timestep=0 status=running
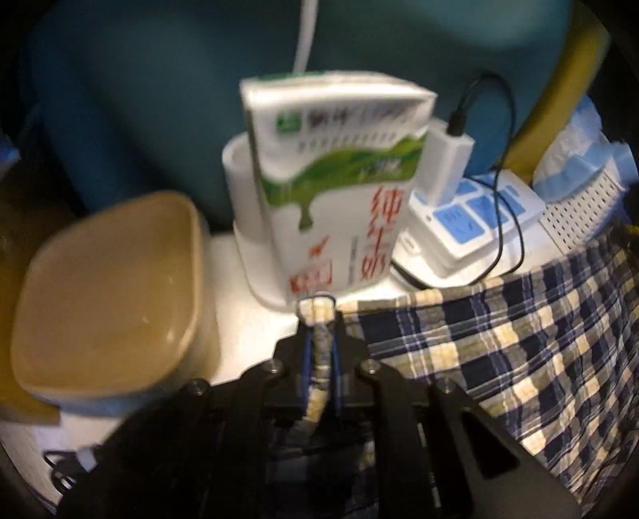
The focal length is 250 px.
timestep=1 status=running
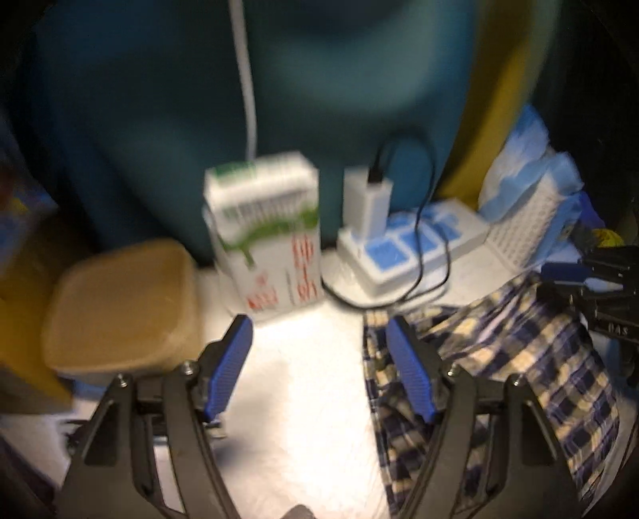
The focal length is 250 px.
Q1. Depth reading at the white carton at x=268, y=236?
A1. around 0.149 meters

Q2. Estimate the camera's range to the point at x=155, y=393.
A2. around 0.062 meters

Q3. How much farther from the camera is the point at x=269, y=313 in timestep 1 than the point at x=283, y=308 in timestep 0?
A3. 0.060 meters

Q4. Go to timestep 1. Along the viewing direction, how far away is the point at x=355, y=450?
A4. around 0.133 meters

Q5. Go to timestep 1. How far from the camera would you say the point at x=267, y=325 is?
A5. around 0.203 meters

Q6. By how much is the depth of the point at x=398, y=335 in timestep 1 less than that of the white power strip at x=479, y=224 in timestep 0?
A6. 0.052 meters

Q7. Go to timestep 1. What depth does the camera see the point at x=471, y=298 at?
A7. around 0.215 meters

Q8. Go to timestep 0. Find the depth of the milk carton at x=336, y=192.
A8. around 0.088 meters

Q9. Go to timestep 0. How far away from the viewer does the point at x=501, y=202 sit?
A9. around 0.171 meters

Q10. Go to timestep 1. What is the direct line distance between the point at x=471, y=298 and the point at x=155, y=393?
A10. around 0.265 meters

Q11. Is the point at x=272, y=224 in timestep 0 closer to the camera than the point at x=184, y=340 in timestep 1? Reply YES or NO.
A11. YES

